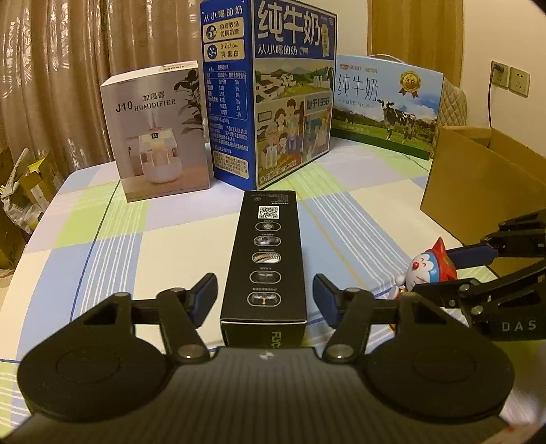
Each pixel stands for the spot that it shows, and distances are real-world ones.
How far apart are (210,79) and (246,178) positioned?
15.0 cm

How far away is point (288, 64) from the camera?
303 millimetres

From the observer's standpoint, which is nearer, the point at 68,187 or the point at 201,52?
the point at 201,52

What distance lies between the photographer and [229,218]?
0.317 metres

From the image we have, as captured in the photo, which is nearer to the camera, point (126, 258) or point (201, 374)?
point (201, 374)

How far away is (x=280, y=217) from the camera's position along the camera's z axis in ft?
0.575

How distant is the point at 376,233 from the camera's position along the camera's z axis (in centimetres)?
28.8

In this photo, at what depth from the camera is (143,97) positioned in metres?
0.272

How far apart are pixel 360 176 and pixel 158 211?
0.323m

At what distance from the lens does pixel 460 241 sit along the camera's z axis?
10.42 inches

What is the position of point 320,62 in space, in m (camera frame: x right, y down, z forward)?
(0.088, -0.250, 0.354)

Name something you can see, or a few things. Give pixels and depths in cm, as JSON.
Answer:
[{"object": "black box", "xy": [263, 259], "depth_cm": 14.4}, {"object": "table", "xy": [143, 239], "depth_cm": 28.2}, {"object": "humidifier box", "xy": [160, 130], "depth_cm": 30.4}]

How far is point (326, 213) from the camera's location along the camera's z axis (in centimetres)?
32.3

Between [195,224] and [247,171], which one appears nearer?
[195,224]

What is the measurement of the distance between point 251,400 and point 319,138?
17.68 inches

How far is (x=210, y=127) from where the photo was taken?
35.3 centimetres

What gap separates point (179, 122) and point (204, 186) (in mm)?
106

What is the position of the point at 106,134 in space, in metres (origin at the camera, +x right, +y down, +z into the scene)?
(-0.864, -0.445, 1.134)
